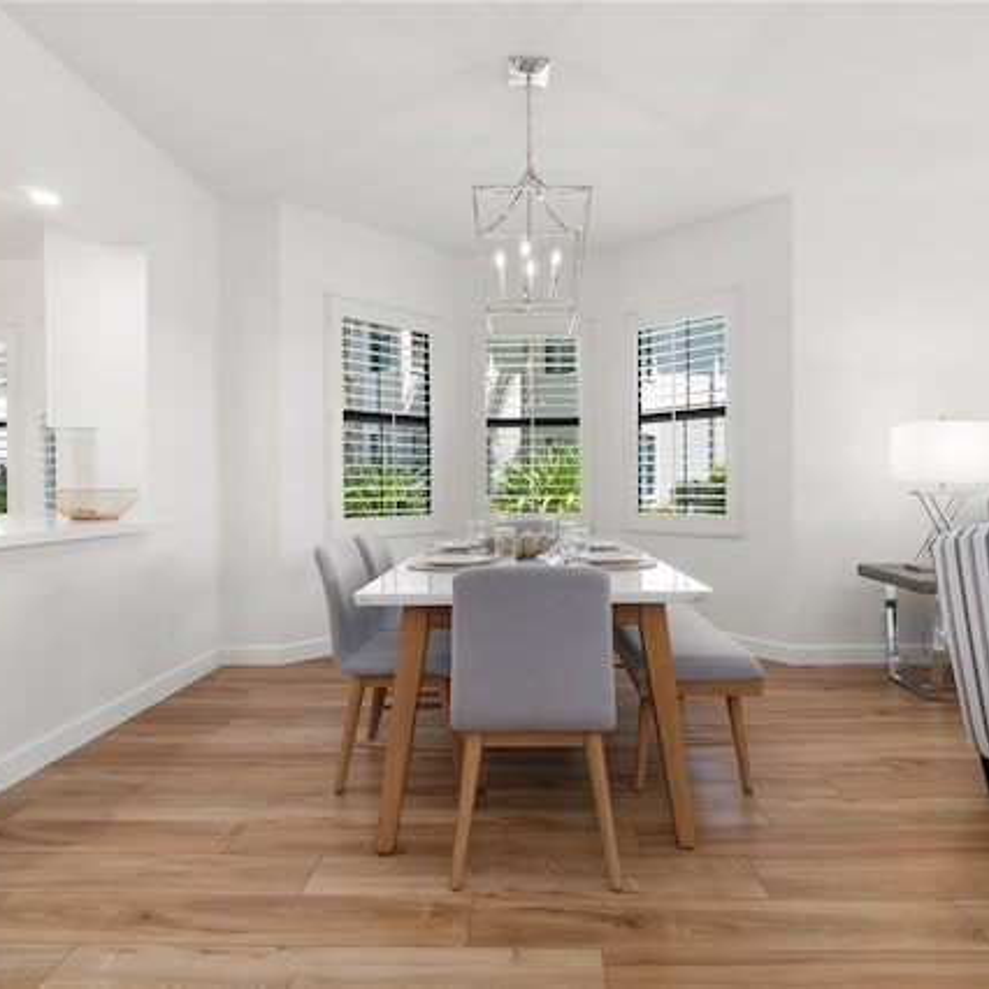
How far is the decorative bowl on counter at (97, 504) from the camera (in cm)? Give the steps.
Edges: (54, 502), (137, 502)
Real size ≈ 36.3 cm
Size in the image = 137 - 54 = 83 px
Focal length ≈ 700 px
Distance = focal length · real size / size in the image = 700 · 36.3 / 83 = 306.1 cm
